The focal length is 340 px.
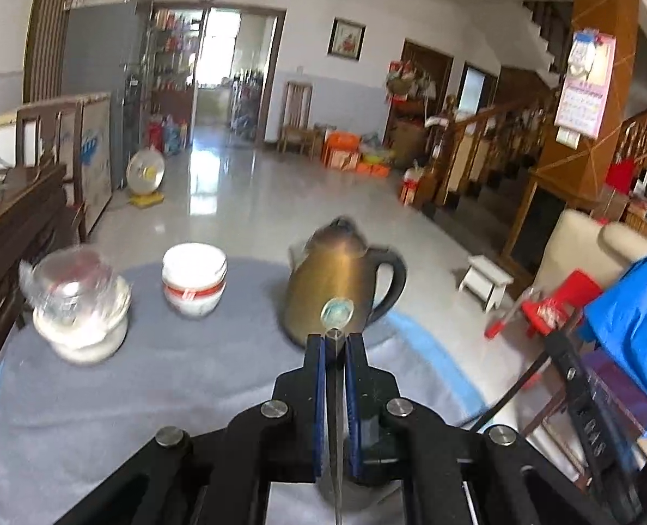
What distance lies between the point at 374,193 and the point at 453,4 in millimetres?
3665

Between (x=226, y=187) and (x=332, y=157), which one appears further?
(x=332, y=157)

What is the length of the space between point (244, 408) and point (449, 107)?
10.806 feet

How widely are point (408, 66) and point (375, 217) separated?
306.1cm

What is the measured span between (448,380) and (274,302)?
384 millimetres

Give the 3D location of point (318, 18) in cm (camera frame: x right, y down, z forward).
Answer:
(-7.6, -331.0, 365.5)

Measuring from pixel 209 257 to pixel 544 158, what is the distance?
2.160m

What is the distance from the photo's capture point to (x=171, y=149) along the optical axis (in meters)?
3.623

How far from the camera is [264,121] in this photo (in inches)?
169.53

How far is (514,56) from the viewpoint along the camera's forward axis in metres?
4.115

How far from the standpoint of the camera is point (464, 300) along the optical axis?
6.498ft

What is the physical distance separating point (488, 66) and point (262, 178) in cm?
451.7

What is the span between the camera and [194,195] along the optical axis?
271.2 centimetres

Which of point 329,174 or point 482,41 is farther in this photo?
point 482,41

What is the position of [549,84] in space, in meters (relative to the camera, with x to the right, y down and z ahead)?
(3.469, -2.728, 3.723)

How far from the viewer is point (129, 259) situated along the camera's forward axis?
1.718 m

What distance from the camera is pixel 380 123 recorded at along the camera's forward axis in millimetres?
4759

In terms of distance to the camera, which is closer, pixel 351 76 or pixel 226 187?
pixel 226 187

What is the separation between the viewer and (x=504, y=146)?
3.097m

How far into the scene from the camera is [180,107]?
3737 millimetres

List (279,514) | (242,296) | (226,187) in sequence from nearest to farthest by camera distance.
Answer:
(279,514) → (242,296) → (226,187)

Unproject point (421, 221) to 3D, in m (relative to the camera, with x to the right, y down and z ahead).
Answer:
(0.930, -0.393, 3.080)

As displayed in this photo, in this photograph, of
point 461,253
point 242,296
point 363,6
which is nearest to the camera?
point 242,296
